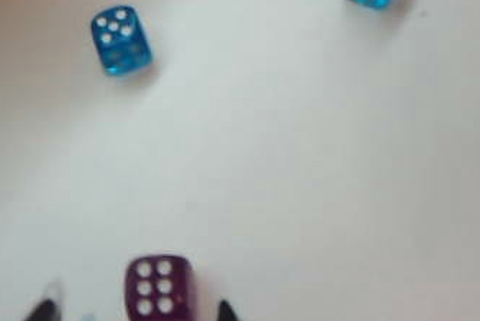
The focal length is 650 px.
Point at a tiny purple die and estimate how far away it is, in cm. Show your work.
Pixel: (158, 292)
Edges: (124, 294), (194, 290)
Size in pixels = √((194 − 124)² + (294 − 290)²) = 70 px
True size ≈ 1.3 cm
Depth = focal length × true size ÷ size in pixels = 650 × 1.3 ÷ 70 = 12.1 cm
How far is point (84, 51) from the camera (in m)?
0.17
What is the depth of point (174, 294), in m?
0.12
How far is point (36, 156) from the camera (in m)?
0.15
